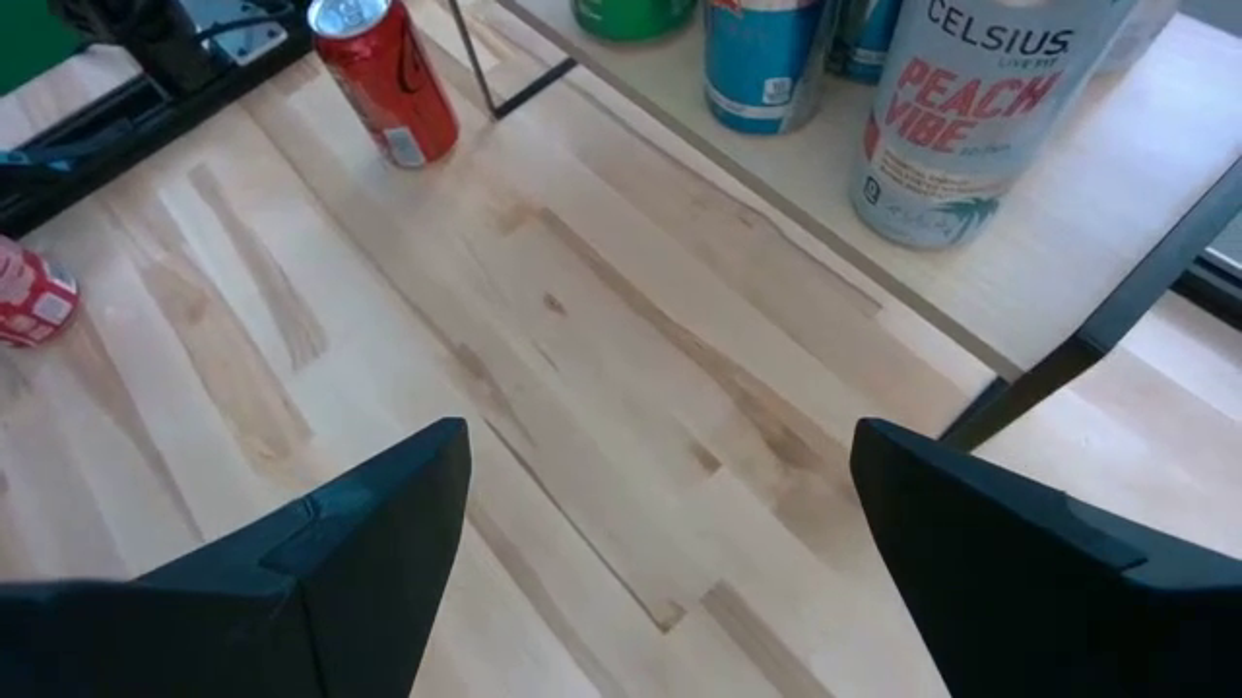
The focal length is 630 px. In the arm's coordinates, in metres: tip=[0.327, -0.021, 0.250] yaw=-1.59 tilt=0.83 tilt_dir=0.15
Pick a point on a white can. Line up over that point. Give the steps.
White can: pixel (971, 117)
Going straight down, the gripper lands at: (726, 591)
Gap right in the image: about 0.086 m
Gap up in the image: about 0.112 m
Image right, in the arm's axes = (cos(yaw), sin(yaw)) = (cos(-1.59), sin(-1.59)) = (-0.019, -1.000)
Image up, in the arm's axes = (-sin(yaw), cos(yaw)) = (1.000, -0.019)
Move = gap right * image right + gap up * image up = 0.086 * (-0.019, -1.000) + 0.112 * (1.000, -0.019) = (0.110, -0.088) m
Goal = tip + move = (0.327, -0.021) + (0.110, -0.088) = (0.437, -0.109) m
Length of the move = sqrt(0.110^2 + (-0.088)^2) = 0.141 m
Lined up already (within 0.02 m)? 0.141 >= 0.02, so no
